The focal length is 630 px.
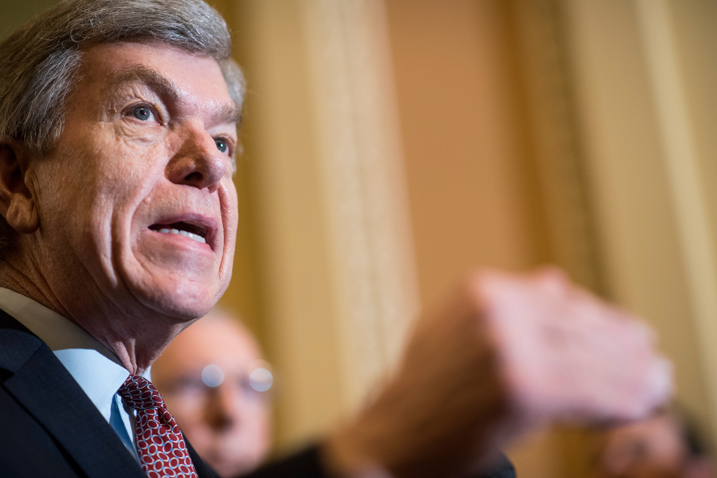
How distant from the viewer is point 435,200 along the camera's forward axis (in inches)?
157

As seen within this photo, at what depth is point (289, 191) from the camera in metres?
4.00

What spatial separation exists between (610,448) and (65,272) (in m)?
2.10

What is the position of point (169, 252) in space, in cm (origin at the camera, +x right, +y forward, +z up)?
(-34, 111, -2)

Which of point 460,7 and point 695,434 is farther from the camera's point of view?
point 460,7

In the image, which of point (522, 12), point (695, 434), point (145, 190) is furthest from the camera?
point (522, 12)

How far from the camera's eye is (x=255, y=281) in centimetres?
398

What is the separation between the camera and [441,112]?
13.3 feet

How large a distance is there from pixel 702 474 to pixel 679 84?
2141 millimetres

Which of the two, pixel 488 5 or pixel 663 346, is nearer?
pixel 663 346

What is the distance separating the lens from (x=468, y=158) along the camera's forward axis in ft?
13.0

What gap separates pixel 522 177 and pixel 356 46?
1.41m

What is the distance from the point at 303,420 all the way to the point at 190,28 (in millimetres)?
2867

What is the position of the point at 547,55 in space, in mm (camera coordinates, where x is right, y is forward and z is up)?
(1169, 3861, 1134)

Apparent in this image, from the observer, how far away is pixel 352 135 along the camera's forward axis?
4.14 meters

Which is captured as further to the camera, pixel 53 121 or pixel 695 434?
pixel 695 434

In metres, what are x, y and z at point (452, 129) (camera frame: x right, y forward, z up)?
(0.61, 4.03, 0.71)

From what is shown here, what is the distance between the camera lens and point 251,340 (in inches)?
117

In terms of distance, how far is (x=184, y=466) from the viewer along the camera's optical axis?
1151 mm

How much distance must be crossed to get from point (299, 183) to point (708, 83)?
2.42 m

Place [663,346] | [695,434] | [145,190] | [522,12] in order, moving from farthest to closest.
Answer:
[522,12] → [663,346] → [695,434] → [145,190]

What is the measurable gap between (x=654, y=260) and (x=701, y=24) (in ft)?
4.38

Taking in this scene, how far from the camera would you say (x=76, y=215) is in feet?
3.70
